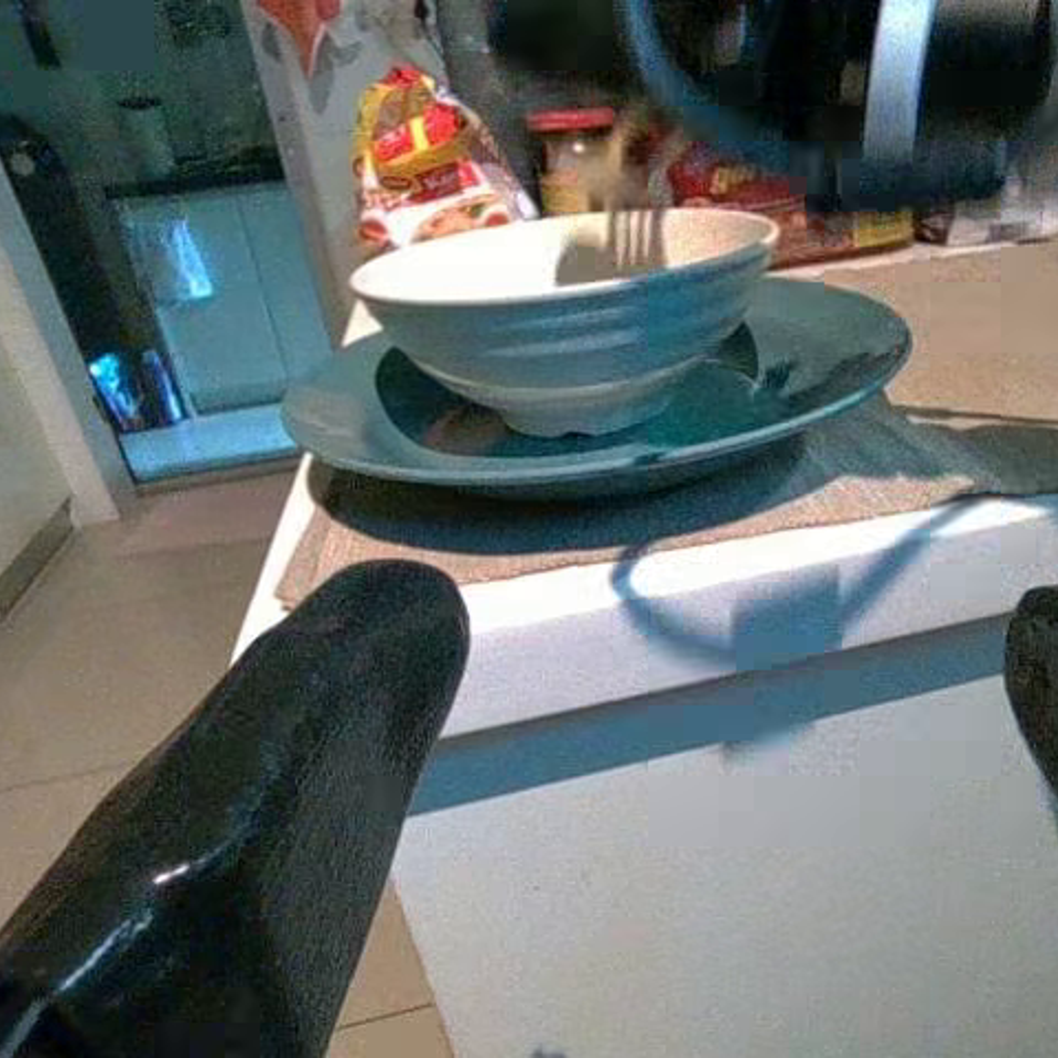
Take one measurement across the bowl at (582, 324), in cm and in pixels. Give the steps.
Physical size: about 12.4 cm
Endpoints: (387, 335), (741, 316)
Size in the image = sqrt((741 - 387)^2 + (335 - 316)^2) = 355 px
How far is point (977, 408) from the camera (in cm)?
34.9
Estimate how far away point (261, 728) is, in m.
0.066
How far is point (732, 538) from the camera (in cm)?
28.0
